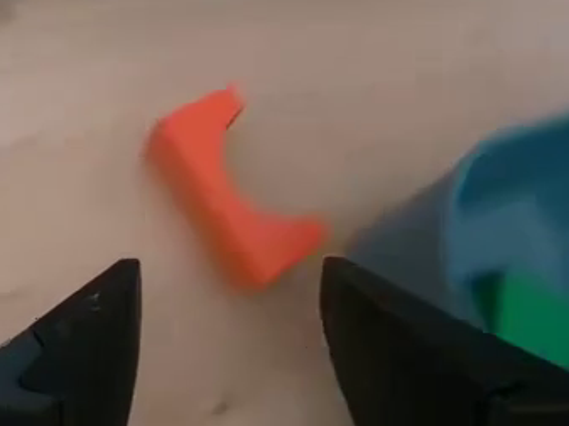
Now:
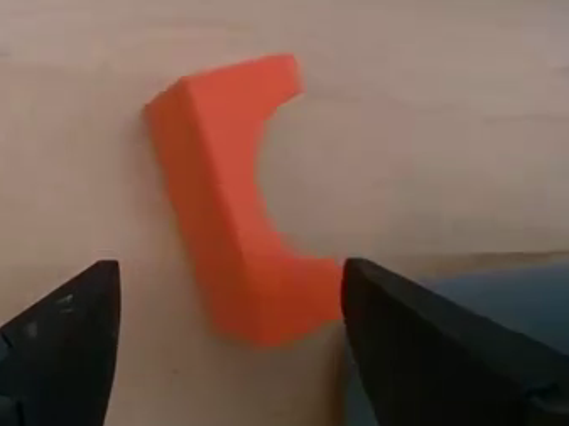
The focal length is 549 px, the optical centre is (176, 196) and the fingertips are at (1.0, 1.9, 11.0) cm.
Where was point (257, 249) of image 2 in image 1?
[239, 224]
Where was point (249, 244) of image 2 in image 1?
[233, 221]
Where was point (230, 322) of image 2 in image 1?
[235, 274]
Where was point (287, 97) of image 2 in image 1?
[235, 115]
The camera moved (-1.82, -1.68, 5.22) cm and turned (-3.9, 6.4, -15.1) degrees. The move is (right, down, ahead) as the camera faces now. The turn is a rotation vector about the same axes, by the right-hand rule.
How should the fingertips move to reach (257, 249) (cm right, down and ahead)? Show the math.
Match in image 1: (239, 224)
Lens distortion: small
Without the rotation = (239, 224) rotated by (3.9, -6.4, 15.1) degrees = (174, 194)
Shift in x = 174 - 257 = -83 px
Pixels from centre = 174 - 176 = -2 px
Depth = (focal length · move right - pixels from centre · move ahead) / shift = (549 · (-1.82) - (-2) · 5.22) / (-83) = (-999.18 - (-10.44)) / (-83) = -988.74 / (-83) = 11.9 cm
Right of the camera = (x - centre x) · depth / focal length = (257 - 176) · 11.9 / 549 = 1.8 cm
Down from the camera = (y - centre y) · depth / focal length = (249 - 196) · 11.9 / 549 = 1.1 cm
Offset = (right, down, depth) - fingertips = (1.8, 1.1, 11.9) - (1.0, 1.9, 11.0) = (0.8, -0.8, 0.9) cm
Would closing now pinch that exact spot? maybe
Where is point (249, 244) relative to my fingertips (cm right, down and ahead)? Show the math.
Match in image 1: (233, 221)
Lens distortion: small
Without the rotation = (233, 221) rotated by (3.9, -6.4, 15.1) degrees = (169, 190)
Shift in x = 169 - 249 = -80 px
Pixels from centre = 169 - 176 = -7 px
Depth = (focal length · move right - pixels from centre · move ahead) / shift = (549 · (-1.82) - (-7) · 5.22) / (-80) = (-999.18 - (-36.54)) / (-80) = -962.64 / (-80) = 12.0 cm
Right of the camera = (x - centre x) · depth / focal length = (249 - 176) · 12.0 / 549 = 1.6 cm
Down from the camera = (y - centre y) · depth / focal length = (244 - 196) · 12.0 / 549 = 1.0 cm
Offset = (right, down, depth) - fingertips = (1.6, 1.0, 12.0) - (1.0, 1.9, 11.0) = (0.6, -0.9, 1.0) cm
Would closing now pinch that exact spot? maybe
